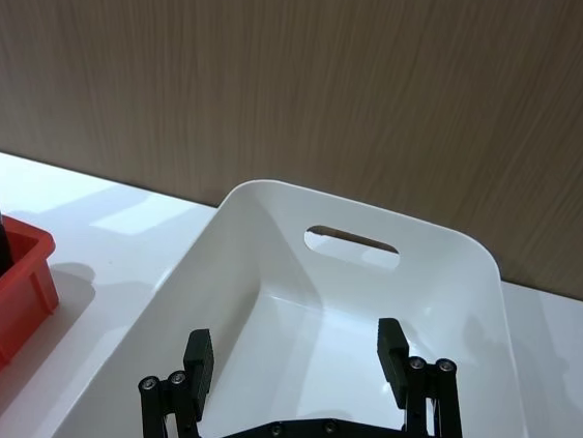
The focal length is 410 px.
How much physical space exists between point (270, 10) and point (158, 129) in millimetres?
173

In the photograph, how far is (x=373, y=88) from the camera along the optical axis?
34.0 cm

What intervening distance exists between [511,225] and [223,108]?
296mm

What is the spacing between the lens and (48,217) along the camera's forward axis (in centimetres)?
42.1

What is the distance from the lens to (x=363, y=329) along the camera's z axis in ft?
1.177

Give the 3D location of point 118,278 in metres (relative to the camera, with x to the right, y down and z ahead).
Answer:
(-0.159, 0.054, 0.373)

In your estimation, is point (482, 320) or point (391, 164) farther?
point (391, 164)

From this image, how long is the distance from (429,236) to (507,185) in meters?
0.116

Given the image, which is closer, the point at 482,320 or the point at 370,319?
the point at 482,320

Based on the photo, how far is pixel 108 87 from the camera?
401mm

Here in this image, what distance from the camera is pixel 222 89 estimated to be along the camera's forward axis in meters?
0.374

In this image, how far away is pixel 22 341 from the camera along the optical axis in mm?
309

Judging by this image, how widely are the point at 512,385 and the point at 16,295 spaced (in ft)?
1.056

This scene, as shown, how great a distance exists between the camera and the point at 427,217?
1.333ft

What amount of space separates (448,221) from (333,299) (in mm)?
141

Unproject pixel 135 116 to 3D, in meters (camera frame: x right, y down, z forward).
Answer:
(-0.161, -0.106, 0.415)

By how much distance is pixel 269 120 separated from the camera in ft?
1.253

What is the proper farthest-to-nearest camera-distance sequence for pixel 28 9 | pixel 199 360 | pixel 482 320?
pixel 28 9 → pixel 482 320 → pixel 199 360

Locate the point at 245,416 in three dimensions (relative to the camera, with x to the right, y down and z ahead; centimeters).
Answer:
(-3.3, 14.4, 29.8)

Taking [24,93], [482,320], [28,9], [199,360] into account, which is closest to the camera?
[199,360]

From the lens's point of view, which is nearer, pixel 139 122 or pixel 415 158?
pixel 415 158

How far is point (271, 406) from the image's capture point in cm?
30.6

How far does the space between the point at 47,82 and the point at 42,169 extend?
0.113 m
